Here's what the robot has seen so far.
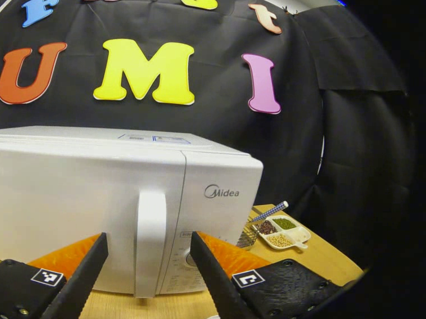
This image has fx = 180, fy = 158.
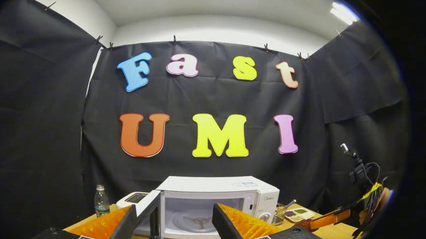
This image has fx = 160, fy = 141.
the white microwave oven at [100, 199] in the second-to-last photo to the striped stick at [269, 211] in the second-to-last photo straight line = 28.3 centimetres
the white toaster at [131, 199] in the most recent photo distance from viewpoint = 44.1 centimetres
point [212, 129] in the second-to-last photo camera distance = 60.6 centimetres
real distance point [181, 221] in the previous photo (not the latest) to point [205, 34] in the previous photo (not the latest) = 76.3 centimetres
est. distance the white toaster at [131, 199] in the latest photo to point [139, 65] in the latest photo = 98.6 centimetres
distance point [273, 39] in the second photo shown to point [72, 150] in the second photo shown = 201.4 centimetres
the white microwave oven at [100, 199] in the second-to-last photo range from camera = 11.3 centimetres
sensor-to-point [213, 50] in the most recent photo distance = 113.3 centimetres
